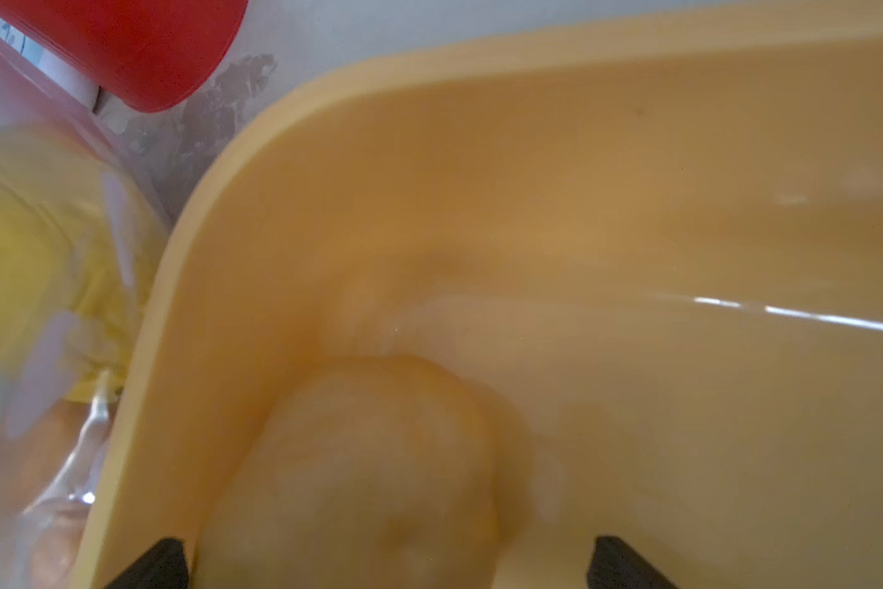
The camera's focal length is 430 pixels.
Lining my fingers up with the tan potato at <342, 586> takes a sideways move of 10 millimeters left.
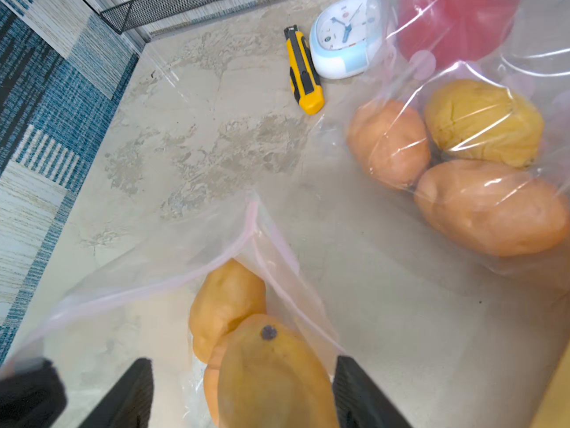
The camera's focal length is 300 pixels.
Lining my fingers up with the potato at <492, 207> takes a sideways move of 169 millimeters right.
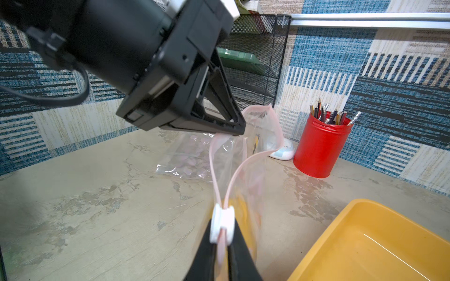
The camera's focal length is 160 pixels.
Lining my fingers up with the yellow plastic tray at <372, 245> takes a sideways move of 281 millimeters right.
